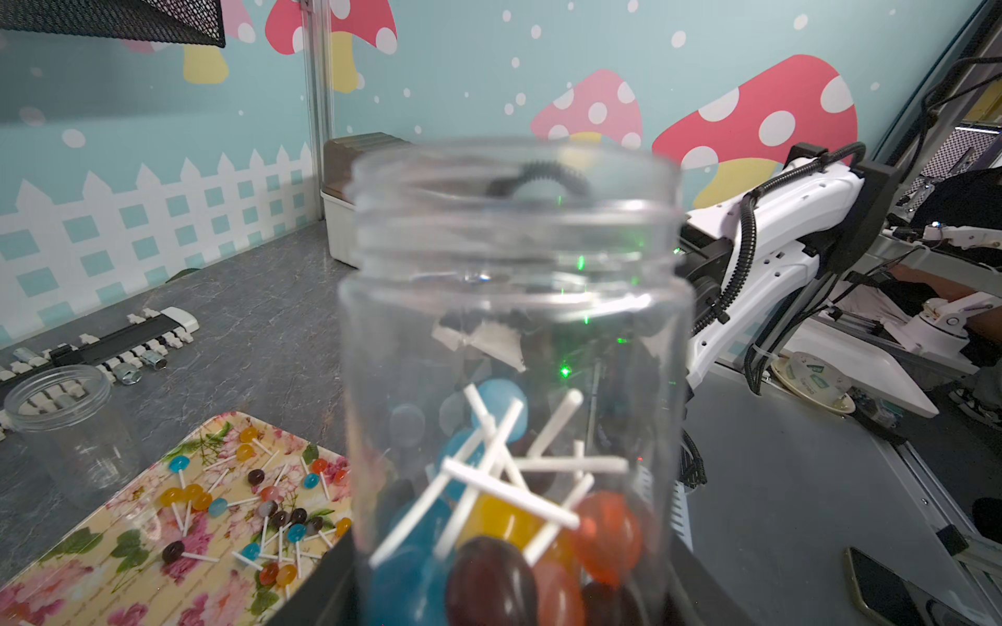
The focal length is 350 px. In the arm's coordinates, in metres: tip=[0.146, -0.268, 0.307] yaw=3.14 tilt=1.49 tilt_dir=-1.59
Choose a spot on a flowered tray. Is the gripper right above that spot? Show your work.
Flowered tray: at (102, 579)
Going straight down, the gripper lands at: (506, 501)
Offset right in the image ≈ -0.263 m
Offset up in the image ≈ 0.072 m (measured in the arm's xy plane; from this camera angle, the point appears below the landing spot)
Image right, in the arm's axes = (cos(yaw), sin(yaw)) = (cos(3.14), sin(3.14)) = (-1.000, 0.002)
Image up, in the arm's axes = (-sin(yaw), cos(yaw)) = (-0.002, -1.000)
Move = offset right × image right + offset up × image up = -0.263 × (-1.000, 0.002) + 0.072 × (-0.002, -1.000) = (0.263, -0.073) m
New position = tip + move = (0.146, -0.268) + (0.263, -0.073) = (0.409, -0.341) m
Length of the move = √(0.263² + (-0.073)²) = 0.273 m
Lined up (within 0.02 m)? 0.273 ≥ 0.02, so no
